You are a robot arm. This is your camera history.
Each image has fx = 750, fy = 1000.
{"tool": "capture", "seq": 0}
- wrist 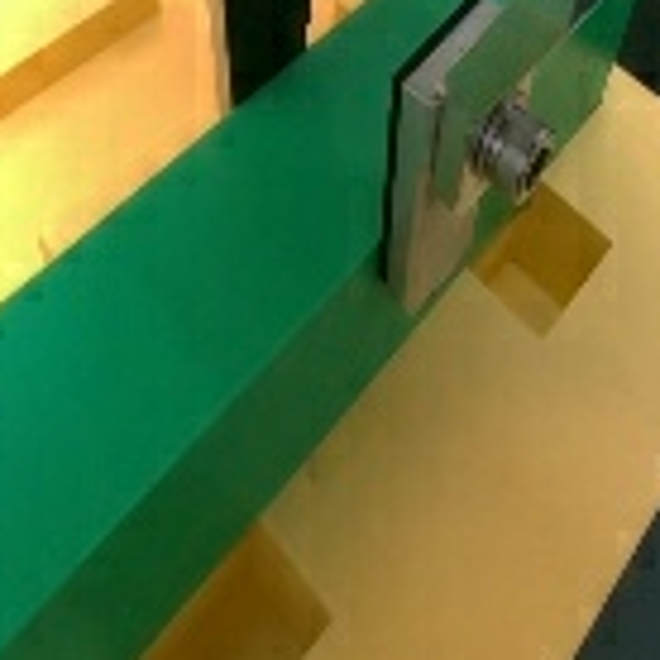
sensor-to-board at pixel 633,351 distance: 17.3 cm.
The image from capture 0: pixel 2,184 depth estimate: 18.8 cm.
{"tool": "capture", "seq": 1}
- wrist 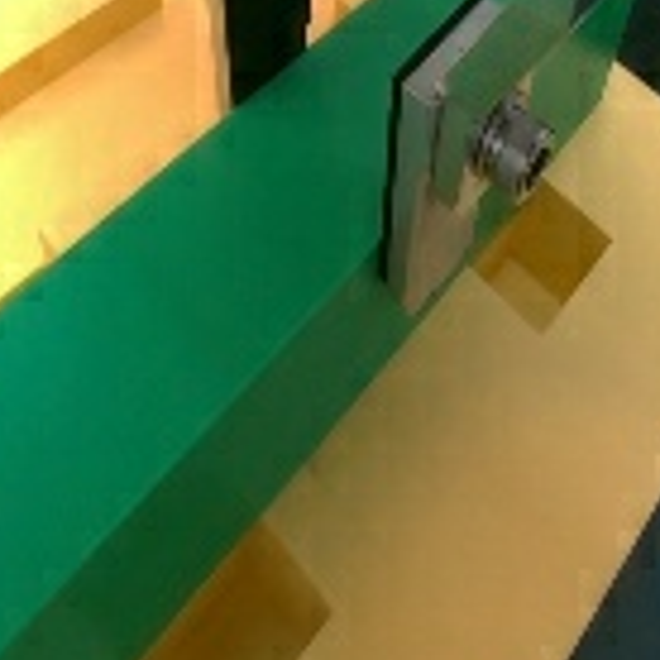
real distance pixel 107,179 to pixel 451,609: 11.0 cm.
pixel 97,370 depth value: 11.3 cm.
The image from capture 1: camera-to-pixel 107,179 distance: 18.0 cm.
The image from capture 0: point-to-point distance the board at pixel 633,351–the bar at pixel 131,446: 11.9 cm.
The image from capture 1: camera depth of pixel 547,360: 17.0 cm.
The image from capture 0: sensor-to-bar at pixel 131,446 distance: 10.7 cm.
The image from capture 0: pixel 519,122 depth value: 11.3 cm.
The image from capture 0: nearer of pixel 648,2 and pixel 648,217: Pixel 648,217.
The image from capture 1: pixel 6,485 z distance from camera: 10.2 cm.
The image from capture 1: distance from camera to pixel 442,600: 14.2 cm.
